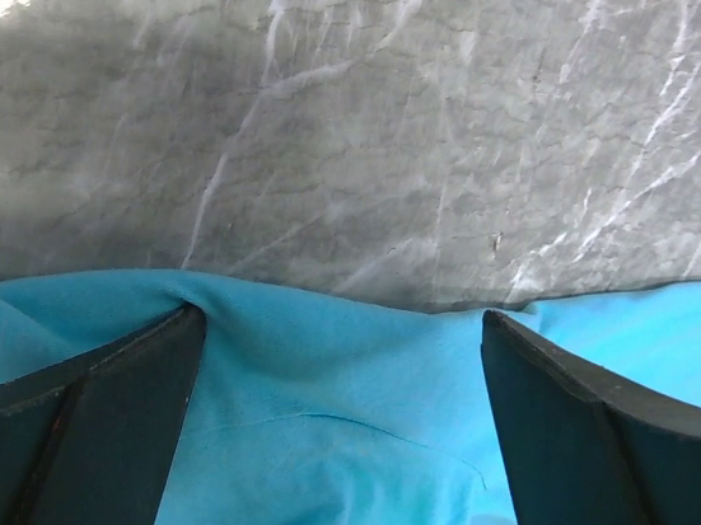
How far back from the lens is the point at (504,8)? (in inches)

6.9 inches

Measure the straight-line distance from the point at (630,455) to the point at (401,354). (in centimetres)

11.8 centimetres

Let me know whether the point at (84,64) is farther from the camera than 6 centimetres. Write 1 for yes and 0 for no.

1

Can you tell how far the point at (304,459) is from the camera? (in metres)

0.179 metres

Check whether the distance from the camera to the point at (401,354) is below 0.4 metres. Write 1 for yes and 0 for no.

1

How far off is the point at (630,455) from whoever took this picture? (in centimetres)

6.6 centimetres

